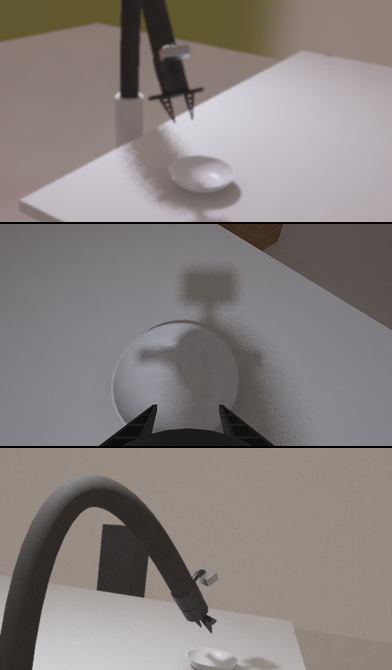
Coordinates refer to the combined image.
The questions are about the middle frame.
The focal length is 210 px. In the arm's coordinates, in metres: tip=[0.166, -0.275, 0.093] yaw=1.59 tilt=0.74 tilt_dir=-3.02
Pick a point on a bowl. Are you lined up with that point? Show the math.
Bowl: pixel (175, 377)
Spot straight below the gripper: (197, 434)
Error right in the image ≈ -0.028 m
Error up in the image ≈ 0.070 m
Image right, in the arm's axes = (cos(yaw), sin(yaw)) = (cos(1.59), sin(1.59)) = (-0.019, 1.000)
Image up, in the arm's axes = (-sin(yaw), cos(yaw)) = (-1.000, -0.019)
Move = error right · image right + error up · image up = -0.028 · (-0.019, 1.000) + 0.070 · (-1.000, -0.019) = (-0.069, -0.029) m
Goal = tip + move = (0.166, -0.275) + (-0.069, -0.029) = (0.097, -0.304) m
Length of the move = √((-0.069)² + (-0.029)²) = 0.075 m
Lined up (within 0.02 m)? 0.075 ≥ 0.02, so no
